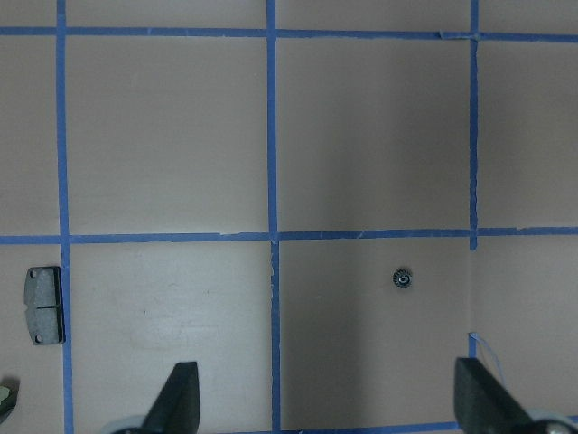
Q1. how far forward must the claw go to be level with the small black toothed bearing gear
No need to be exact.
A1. 34 cm

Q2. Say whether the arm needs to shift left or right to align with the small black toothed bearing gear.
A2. right

